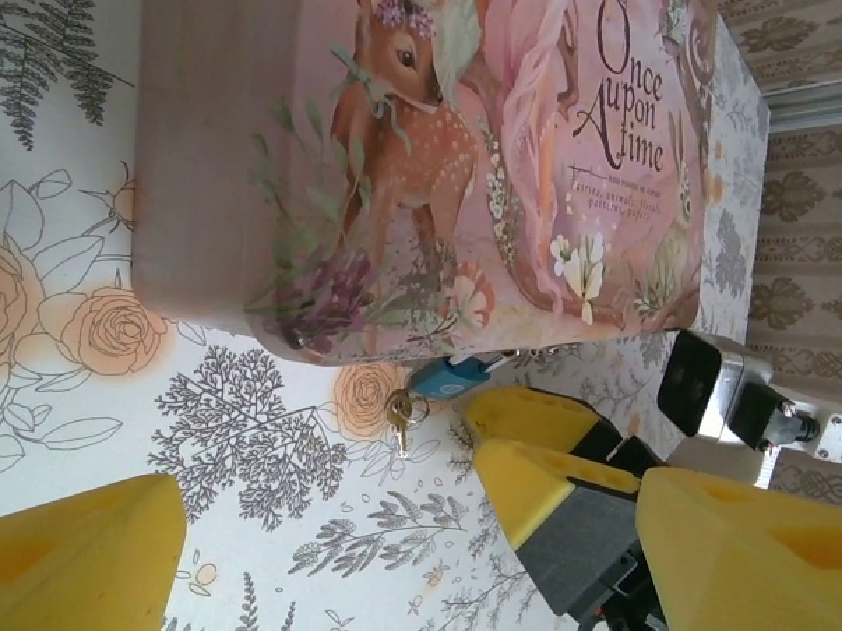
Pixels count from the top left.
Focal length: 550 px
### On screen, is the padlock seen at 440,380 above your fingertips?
yes

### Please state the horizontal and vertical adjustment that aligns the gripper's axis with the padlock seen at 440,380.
right by 1.5 cm / down by 6.1 cm

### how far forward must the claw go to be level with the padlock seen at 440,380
12.3 cm

